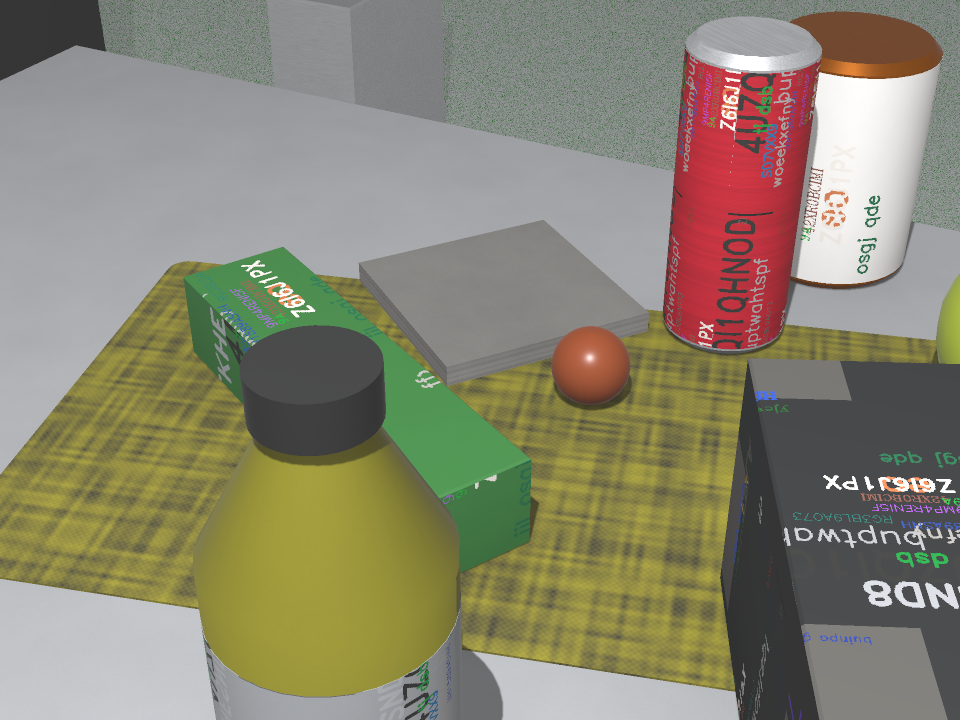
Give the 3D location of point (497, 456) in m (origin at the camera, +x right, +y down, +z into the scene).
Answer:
(0.006, 0.033, 0.465)

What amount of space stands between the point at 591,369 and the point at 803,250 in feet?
0.487

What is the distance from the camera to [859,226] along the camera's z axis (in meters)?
0.613

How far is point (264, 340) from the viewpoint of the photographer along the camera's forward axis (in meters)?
0.292

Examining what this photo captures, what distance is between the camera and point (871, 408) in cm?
39.6

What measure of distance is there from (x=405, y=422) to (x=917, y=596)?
20.4 centimetres

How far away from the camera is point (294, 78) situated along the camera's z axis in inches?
90.02

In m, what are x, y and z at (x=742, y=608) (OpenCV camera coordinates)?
(0.080, 0.076, 0.416)

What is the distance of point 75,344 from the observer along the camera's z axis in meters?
0.597

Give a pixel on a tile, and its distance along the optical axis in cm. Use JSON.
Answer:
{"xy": [497, 299], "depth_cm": 60.8}

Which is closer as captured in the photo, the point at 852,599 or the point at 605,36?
the point at 852,599

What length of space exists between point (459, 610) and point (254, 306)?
0.258m

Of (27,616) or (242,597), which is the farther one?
(27,616)

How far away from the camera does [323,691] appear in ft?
0.968

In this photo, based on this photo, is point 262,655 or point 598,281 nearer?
point 262,655

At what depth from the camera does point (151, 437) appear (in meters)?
0.539

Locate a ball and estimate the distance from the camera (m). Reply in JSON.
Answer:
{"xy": [590, 365], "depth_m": 0.536}

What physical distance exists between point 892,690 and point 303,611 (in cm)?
13.3

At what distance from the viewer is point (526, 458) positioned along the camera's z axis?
1.524 feet
